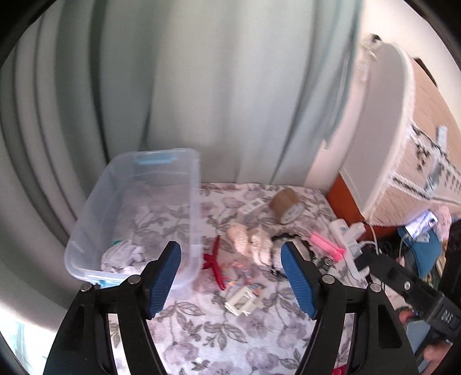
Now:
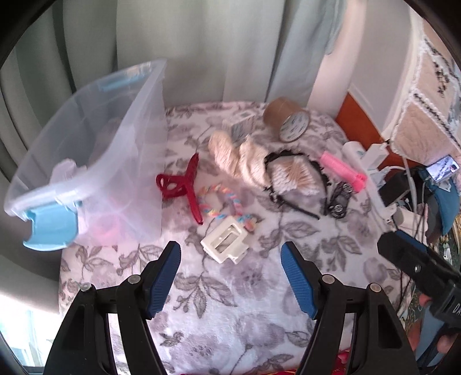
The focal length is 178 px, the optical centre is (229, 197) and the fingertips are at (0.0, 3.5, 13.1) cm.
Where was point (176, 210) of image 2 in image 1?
[204, 278]
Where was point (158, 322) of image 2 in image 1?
[191, 353]
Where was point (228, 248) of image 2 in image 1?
[243, 307]
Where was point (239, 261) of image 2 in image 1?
[249, 314]
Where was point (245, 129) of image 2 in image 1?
[254, 215]
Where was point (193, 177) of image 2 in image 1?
[216, 254]
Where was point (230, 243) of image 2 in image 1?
[243, 303]
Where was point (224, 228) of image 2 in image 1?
[241, 294]
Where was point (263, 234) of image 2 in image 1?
[265, 297]
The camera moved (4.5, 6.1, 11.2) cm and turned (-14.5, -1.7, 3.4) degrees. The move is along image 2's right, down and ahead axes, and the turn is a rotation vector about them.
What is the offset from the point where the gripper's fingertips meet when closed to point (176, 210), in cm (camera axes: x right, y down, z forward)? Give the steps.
Match in image 1: (204, 278)
Lens distortion: small
Corrected for the turn = (204, 278) rotated by (14.5, 1.7, -3.4) degrees = (214, 229)
Disparity in x = 214 - 176 = 38 px
Pixels from centre = 214 - 229 = -15 px
Depth = (focal length · move right - pixels from centre · move ahead) / disparity = (178 · 4.5 - (-15) · 11.2) / 38 = (801 - (-168)) / 38 = 969 / 38 = 25.5 cm
Right of the camera ≈ -7.9 cm
Down from the camera ≈ 1.9 cm
Offset = (right, down, depth) - fingertips = (-7.9, 1.9, 25.5) - (0.0, 3.5, 13.1) = (-7.9, -1.6, 12.4) cm
Between the fingers? no
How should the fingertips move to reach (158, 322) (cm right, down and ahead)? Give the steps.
Match in image 1: (191, 353)
Lens distortion: too large to triangulate
Estimated depth ≈ 17.3 cm
Right of the camera ≈ -9.1 cm
Down from the camera ≈ 16.0 cm
Offset = (right, down, depth) - fingertips = (-9.1, 16.0, 17.3) - (0.0, 3.5, 13.1) = (-9.1, 12.5, 4.2) cm
Between the fingers? no
